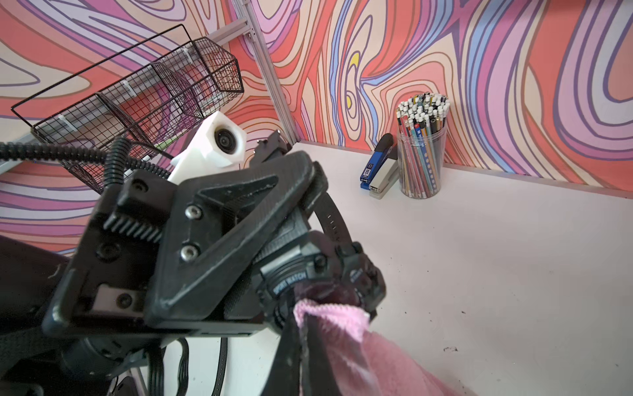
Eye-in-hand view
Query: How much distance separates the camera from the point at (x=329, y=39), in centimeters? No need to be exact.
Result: 55 cm or so.
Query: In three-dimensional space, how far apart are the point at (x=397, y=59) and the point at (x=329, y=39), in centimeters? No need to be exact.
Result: Just about 18 cm.
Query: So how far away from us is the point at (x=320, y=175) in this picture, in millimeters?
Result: It's roughly 102 mm from the lens.
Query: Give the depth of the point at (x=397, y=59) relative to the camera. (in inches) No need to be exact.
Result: It's about 19 in away.
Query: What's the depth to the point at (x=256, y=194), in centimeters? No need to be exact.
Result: Depth: 11 cm.
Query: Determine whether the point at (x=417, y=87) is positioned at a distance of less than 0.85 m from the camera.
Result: yes
